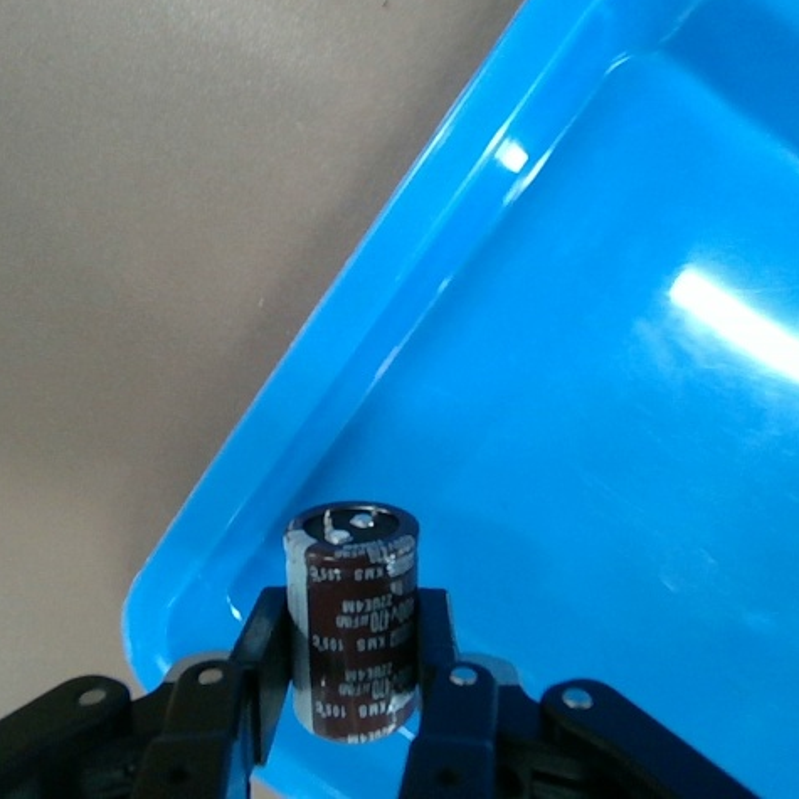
Input: Length of the capacitor at (350, 621) (m)? A rough figure will do.
Output: It comes to about 0.05 m.
Input: teleop here, will the capacitor at (350, 621) fit between the pads at 0.01 m open?
Output: No
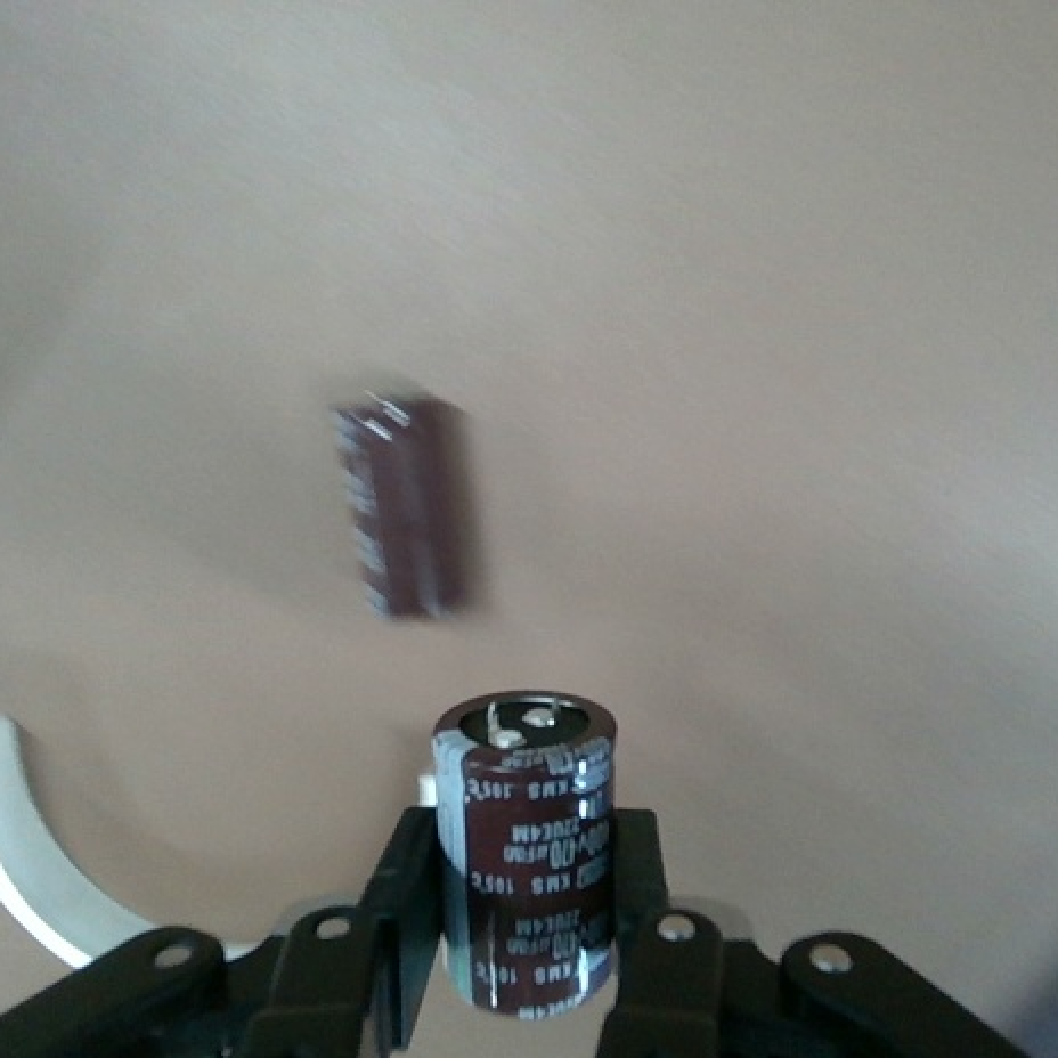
Input: Length of the dark cylindrical electrolytic capacitor at (523, 858) (m)? A rough figure will do.
Output: It comes to about 0.05 m.
Input: teleop here, will the dark cylindrical electrolytic capacitor at (523, 858) fit between the pads at 0.05 m open?
Output: Yes
